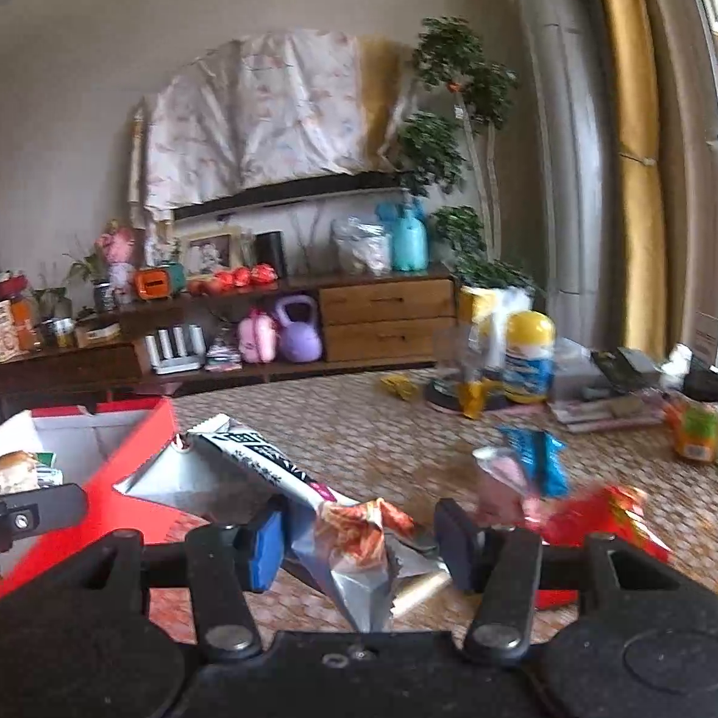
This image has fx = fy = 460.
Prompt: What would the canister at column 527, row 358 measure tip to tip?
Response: 11.5 cm

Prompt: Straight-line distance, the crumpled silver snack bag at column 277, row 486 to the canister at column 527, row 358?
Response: 44.5 cm

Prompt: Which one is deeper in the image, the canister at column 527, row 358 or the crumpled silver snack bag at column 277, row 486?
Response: the canister

